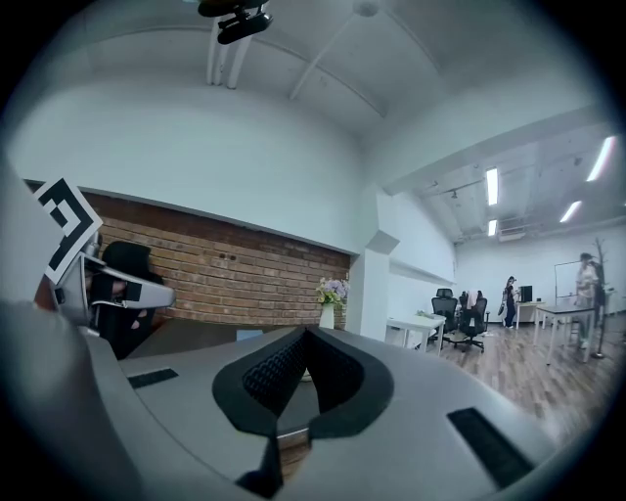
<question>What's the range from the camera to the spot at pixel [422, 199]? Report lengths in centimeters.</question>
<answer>258.2</answer>
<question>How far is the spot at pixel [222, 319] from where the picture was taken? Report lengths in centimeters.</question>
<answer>81.8</answer>
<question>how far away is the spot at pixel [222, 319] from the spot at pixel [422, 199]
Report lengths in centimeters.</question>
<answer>378.1</answer>
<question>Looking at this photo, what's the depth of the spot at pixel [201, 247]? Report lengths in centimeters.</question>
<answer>80.2</answer>
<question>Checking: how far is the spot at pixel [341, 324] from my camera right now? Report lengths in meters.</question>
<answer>1.296</answer>
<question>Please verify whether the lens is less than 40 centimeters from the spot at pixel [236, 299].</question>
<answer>No.</answer>
